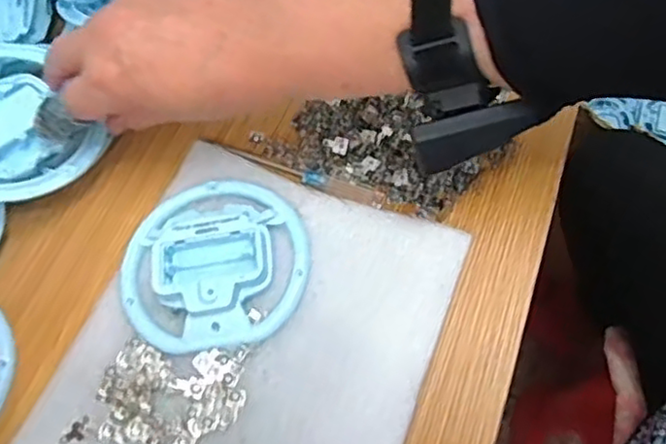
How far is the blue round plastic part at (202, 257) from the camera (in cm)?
37.5
